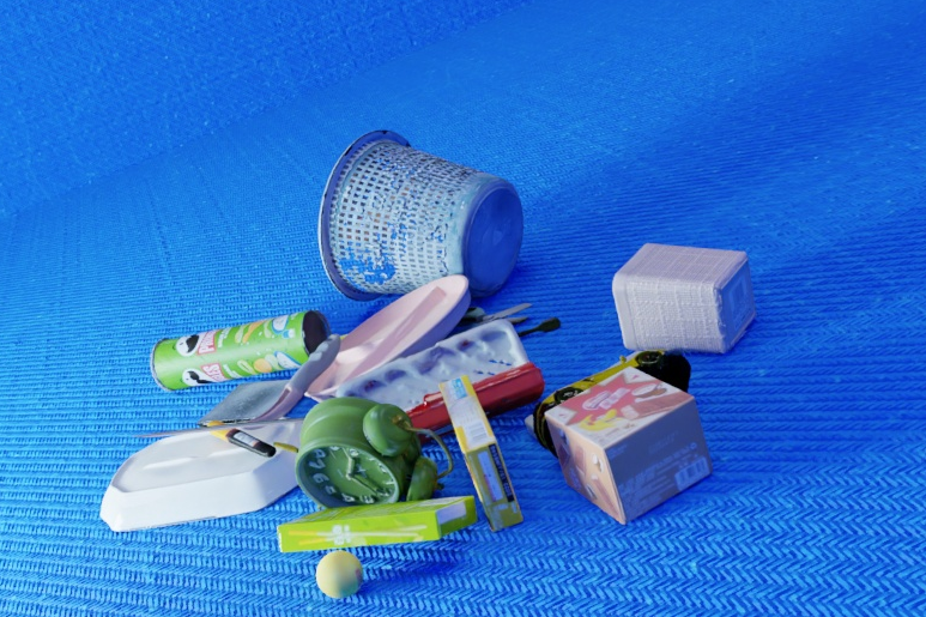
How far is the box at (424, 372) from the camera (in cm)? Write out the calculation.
Endpoints: (337, 395), (517, 333)
True size ≈ 19.1 cm
Size in pixels = √((517 − 337)² + (395 − 333)²) = 190 px
Focal length ≈ 1100 px
Distance = focal length × true size / size in pixels = 1100 × 19.1 / 190 = 110.6 cm
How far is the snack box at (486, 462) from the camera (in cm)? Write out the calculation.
Endpoints: (455, 378), (509, 526)
True size ≈ 14.1 cm
Size in pixels = √((509 − 455)² + (526 − 378)²) = 158 px
Distance = focal length × true size / size in pixels = 1100 × 14.1 / 158 = 98.2 cm
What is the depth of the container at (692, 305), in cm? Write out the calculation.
Endpoints: (612, 296), (753, 296)
True size ≈ 14.2 cm
Size in pixels = 753 − 612 = 141 px
Distance = focal length × true size / size in pixels = 1100 × 14.2 / 141 = 110.8 cm
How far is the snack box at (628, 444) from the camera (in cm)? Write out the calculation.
Endpoints: (563, 475), (696, 404)
True size ≈ 12.7 cm
Size in pixels = √((696 − 563)² + (475 − 404)²) = 151 px
Distance = focal length × true size / size in pixels = 1100 × 12.7 / 151 = 92.5 cm
